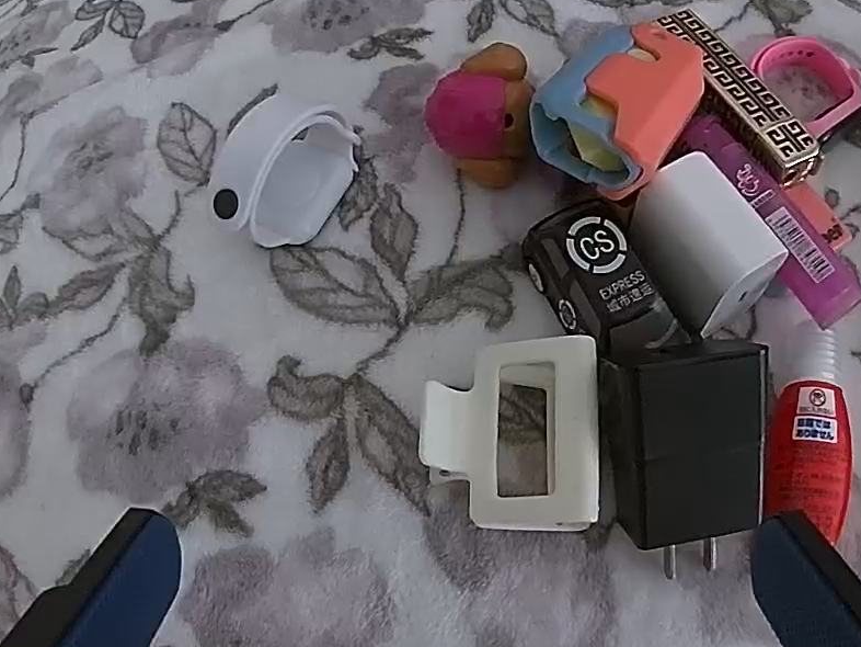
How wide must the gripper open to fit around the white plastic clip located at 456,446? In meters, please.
0.048 meters

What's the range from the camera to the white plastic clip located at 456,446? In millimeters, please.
185 millimeters

